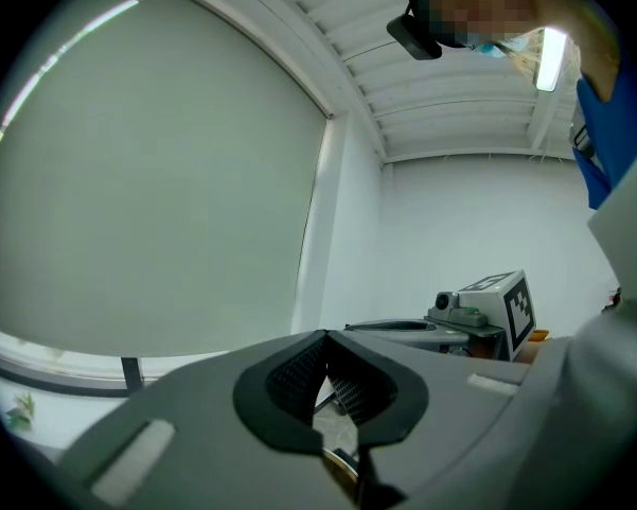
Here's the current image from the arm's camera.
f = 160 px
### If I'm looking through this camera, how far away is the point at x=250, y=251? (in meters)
About 0.841 m.

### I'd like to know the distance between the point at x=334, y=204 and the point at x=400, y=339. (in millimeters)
About 1087 mm.

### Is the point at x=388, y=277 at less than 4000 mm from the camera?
Yes.

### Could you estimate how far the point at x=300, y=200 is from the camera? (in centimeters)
About 112.0 cm.

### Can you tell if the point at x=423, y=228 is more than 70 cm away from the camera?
Yes.

